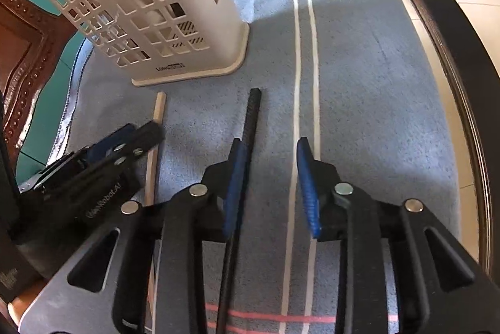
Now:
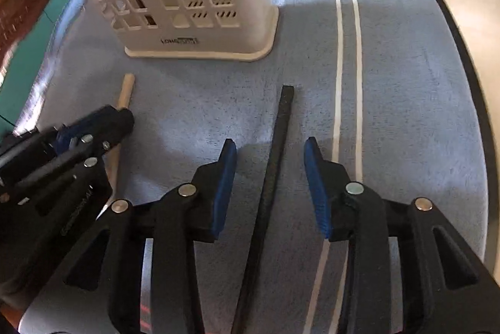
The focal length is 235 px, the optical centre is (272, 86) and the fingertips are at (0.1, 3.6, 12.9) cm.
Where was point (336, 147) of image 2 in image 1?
[297, 133]
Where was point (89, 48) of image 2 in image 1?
[102, 84]
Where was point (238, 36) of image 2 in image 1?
[211, 55]
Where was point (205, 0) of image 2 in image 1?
[177, 33]
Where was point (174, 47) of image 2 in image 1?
[168, 73]
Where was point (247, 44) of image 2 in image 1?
[220, 60]
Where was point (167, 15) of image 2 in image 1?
[154, 48]
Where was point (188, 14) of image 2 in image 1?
[169, 45]
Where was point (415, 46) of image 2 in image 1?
[368, 33]
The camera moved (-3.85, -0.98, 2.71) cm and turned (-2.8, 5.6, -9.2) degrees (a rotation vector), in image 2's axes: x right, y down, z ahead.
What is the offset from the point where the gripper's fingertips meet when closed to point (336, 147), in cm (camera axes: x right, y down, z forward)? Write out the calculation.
Same point in image 1: (297, 133)
Lens distortion: small
Corrected for the turn = (297, 133) rotated by (2.8, -5.6, 9.2) degrees = (267, 123)
Parallax in x = 267 − 336 = -69 px
Pixels from centre = 267 − 272 = -5 px
Depth = (focal length × move right − pixels from centre × move ahead) / parallax = (235 × (-3.85) − (-5) × 2.71) / (-69) = (-904.75 − (-13.55)) / (-69) = -891.2 / (-69) = 12.9 cm
Right of the camera ≈ 3.7 cm
Down from the camera ≈ 3.5 cm
From the fingertips = (right, down, depth) − fingertips = (3.7, 3.5, 12.9) − (0.1, 3.6, 12.9) = (3.6, -0.1, 0.0) cm
Would closing now pinch that exact spot? maybe
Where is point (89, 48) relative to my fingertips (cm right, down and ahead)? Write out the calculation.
Same point in image 1: (102, 84)
Lens distortion: too large to triangulate
Estimated depth ≈ 18.2 cm
Right of the camera ≈ -18.6 cm
Down from the camera ≈ -3.9 cm
From the fingertips = (right, down, depth) − fingertips = (-18.6, -3.9, 18.2) − (0.1, 3.6, 12.9) = (-18.7, -7.5, 5.3) cm
Would closing now pinch that exact spot? no
